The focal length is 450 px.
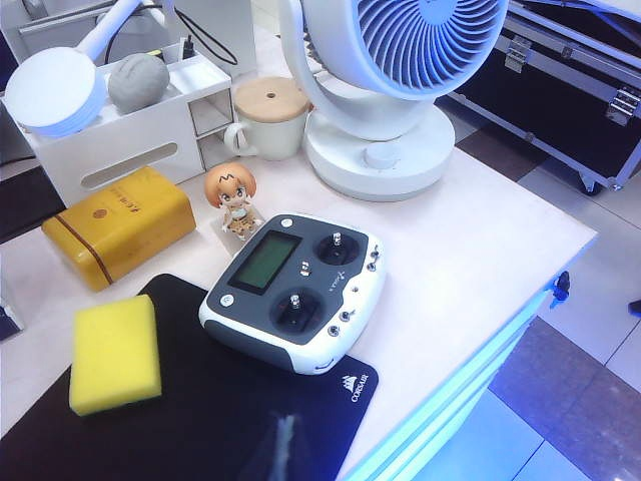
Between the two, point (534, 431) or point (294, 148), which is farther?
point (534, 431)

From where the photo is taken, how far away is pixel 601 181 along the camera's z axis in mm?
1672

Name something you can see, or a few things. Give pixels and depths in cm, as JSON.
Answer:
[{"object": "black mat", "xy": [250, 431], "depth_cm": 40.4}, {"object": "controller", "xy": [296, 291], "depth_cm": 44.2}]

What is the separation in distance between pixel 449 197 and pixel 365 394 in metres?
0.303

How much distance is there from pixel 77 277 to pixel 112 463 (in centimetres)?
22.1

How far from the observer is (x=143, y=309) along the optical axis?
17.61 inches

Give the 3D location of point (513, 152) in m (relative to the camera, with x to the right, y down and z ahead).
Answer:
(0.781, -0.378, 1.938)

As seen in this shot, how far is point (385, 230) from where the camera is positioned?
571 millimetres

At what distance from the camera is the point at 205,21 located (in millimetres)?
688

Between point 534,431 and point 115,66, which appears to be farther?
point 534,431

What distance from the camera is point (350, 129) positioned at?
0.588 meters

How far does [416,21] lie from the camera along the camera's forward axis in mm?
452

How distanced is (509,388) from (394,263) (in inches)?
35.67

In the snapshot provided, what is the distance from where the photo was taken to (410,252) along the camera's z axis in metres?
0.550

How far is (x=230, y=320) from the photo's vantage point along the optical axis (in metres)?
0.428

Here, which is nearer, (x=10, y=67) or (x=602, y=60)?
(x=10, y=67)

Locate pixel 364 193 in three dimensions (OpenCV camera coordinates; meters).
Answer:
(0.046, -0.063, 0.592)

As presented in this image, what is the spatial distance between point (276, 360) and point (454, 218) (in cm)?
30.5
